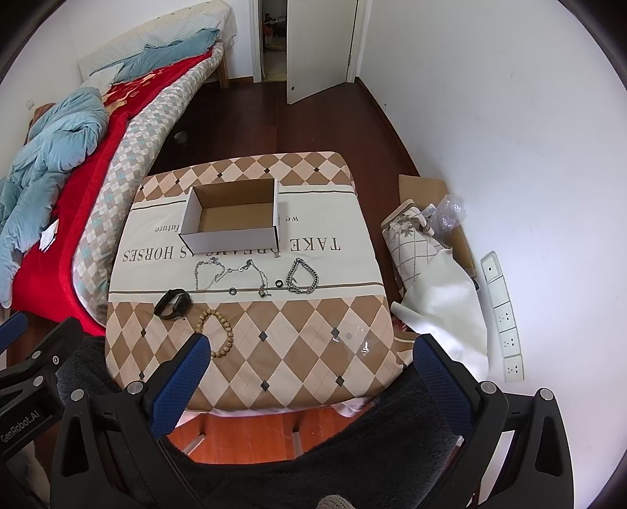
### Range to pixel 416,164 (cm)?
113.6

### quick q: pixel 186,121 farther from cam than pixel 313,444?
Yes.

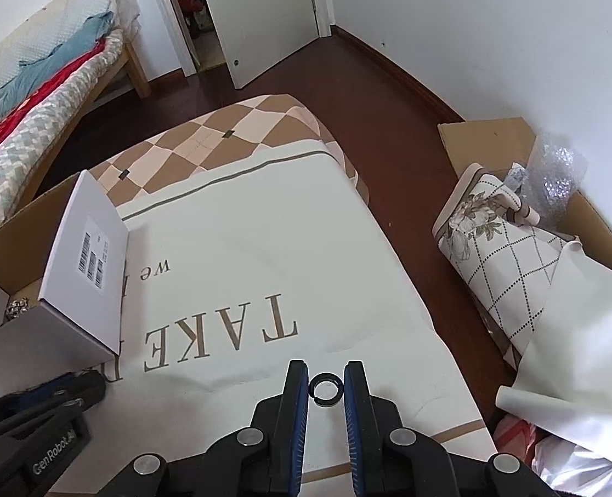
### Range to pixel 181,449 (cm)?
14.4

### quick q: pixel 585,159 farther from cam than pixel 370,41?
No.

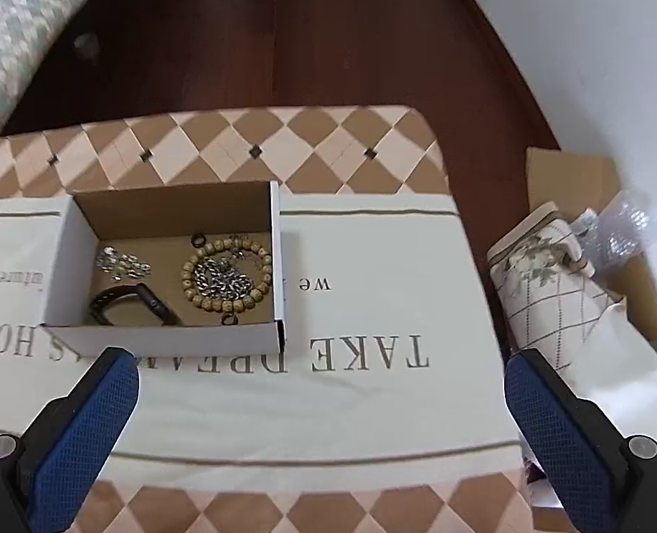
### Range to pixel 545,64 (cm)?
101.8

